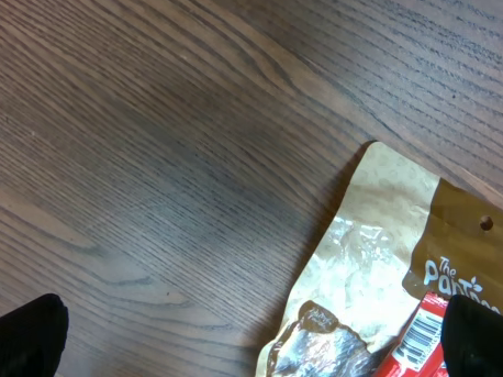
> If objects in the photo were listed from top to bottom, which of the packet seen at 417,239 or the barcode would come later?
The barcode
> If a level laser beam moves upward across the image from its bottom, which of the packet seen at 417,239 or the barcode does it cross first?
The barcode
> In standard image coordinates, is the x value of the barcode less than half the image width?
No
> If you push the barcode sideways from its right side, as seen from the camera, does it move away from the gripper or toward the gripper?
Toward the gripper
